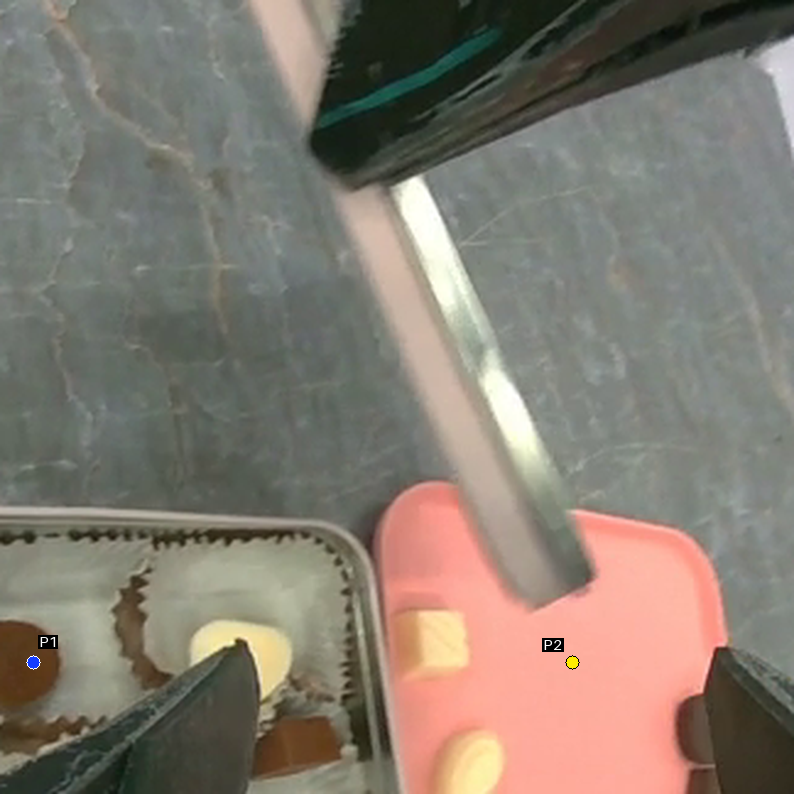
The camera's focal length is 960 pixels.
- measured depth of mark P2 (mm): 446
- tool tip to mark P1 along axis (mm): 69
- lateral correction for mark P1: left
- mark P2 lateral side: right
